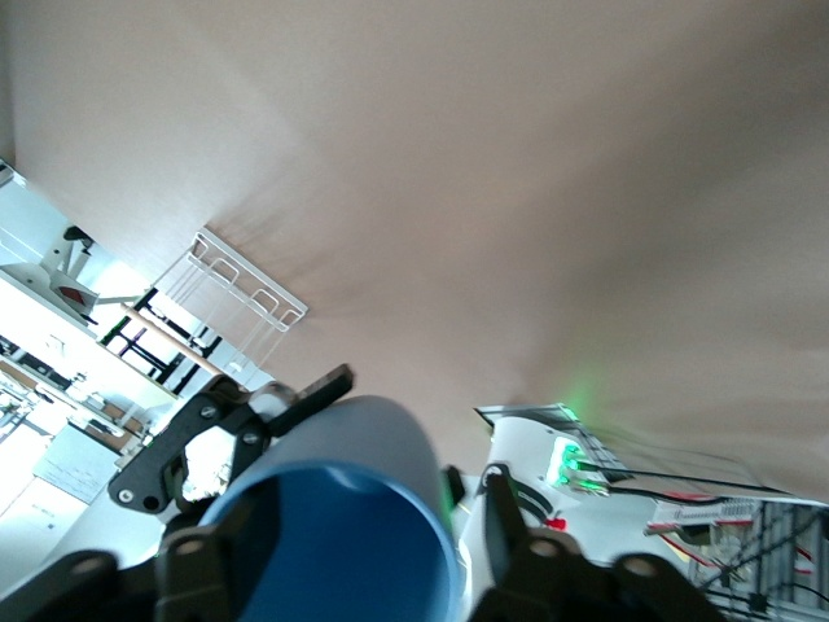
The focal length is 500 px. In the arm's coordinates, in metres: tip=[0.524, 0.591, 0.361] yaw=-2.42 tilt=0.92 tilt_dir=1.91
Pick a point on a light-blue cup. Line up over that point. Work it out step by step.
Light-blue cup: pixel (364, 553)
Where the gripper would land: (411, 442)
Gap right in the image ≈ -0.003 m
Gap up in the image ≈ -0.037 m
Image right, in the arm's axes = (cos(yaw), sin(yaw)) = (cos(-2.42), sin(-2.42)) = (-0.751, -0.661)
Image up, in the arm's axes = (-sin(yaw), cos(yaw)) = (0.661, -0.751)
Move = gap right · image right + gap up · image up = -0.003 · (-0.751, -0.661) + (-0.037) · (0.661, -0.751) = (-0.022, 0.030) m
New position = tip + move = (0.524, 0.591) + (-0.022, 0.030) = (0.502, 0.621) m
Length of the move = √((-0.022)² + 0.030²) = 0.037 m
Already lined up (within 0.02 m)? 0.037 ≥ 0.02, so no
